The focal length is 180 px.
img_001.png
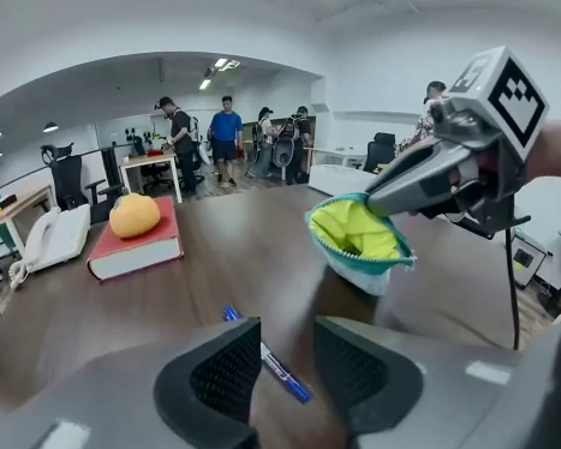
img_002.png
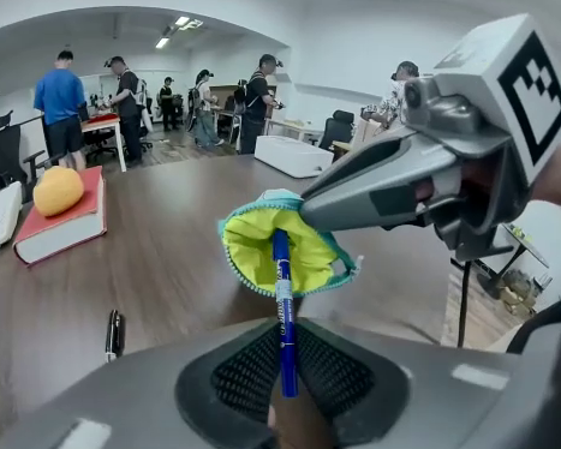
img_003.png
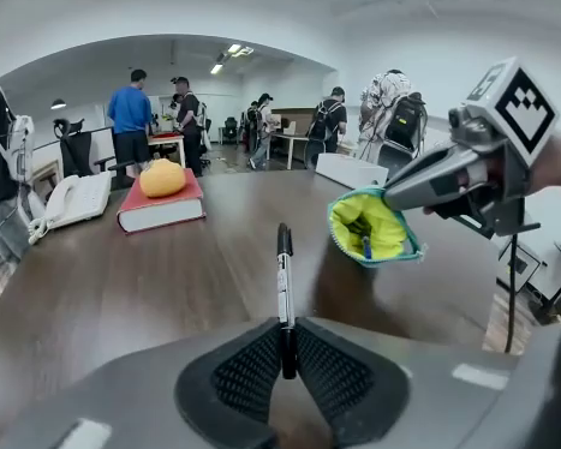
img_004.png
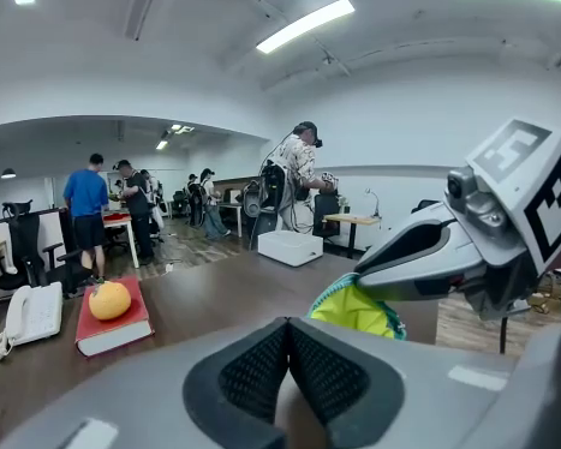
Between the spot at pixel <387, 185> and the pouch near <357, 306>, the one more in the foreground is the pouch near <357, 306>.
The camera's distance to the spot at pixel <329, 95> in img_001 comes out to 3.1 metres.
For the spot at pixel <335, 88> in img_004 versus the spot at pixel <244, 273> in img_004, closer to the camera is the spot at pixel <244, 273> in img_004.
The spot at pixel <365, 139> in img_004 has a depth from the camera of 2.6 metres.
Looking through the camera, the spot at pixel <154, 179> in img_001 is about 3.6 metres away.
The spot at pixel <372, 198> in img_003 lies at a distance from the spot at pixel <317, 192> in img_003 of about 0.4 metres.
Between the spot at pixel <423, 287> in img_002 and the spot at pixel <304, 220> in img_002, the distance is 0.3 metres.
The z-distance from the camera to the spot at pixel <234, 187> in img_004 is 4.8 metres.
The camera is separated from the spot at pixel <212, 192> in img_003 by 0.5 metres.
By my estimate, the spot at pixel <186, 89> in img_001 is 4.6 metres from the camera.
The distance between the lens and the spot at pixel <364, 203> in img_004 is 2.8 metres.
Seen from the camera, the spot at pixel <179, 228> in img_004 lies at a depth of 5.0 metres.
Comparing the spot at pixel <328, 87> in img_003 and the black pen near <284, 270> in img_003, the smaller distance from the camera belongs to the black pen near <284, 270> in img_003.
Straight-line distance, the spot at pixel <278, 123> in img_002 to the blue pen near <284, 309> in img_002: 3.4 metres.
